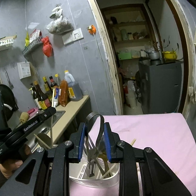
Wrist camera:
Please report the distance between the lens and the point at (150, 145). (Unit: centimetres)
25.4
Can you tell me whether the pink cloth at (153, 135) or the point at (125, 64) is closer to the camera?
pink cloth at (153, 135)
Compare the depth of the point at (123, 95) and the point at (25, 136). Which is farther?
point at (123, 95)
